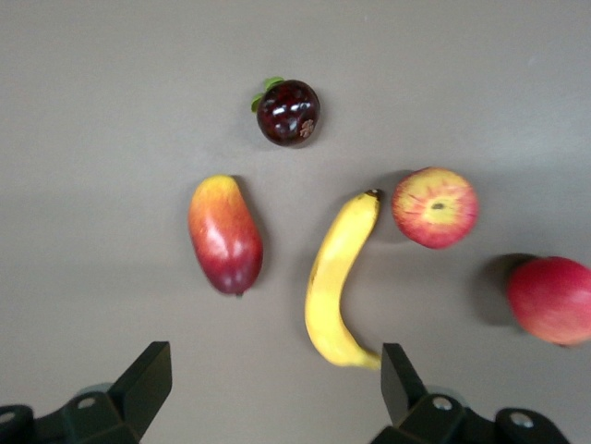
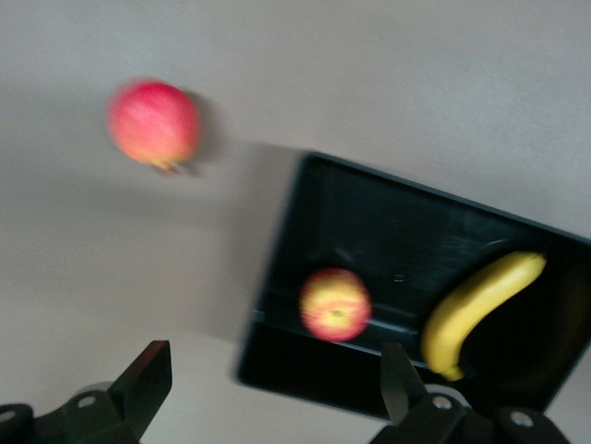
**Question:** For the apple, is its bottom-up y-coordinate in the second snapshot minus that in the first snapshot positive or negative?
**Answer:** Negative

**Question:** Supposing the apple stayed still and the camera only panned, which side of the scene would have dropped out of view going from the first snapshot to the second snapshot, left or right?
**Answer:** Left

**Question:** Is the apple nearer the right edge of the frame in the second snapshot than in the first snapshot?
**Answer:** No

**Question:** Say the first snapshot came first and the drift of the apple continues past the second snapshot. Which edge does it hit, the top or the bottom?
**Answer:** The bottom

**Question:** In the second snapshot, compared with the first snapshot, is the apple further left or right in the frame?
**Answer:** Left

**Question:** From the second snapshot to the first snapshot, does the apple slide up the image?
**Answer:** Yes

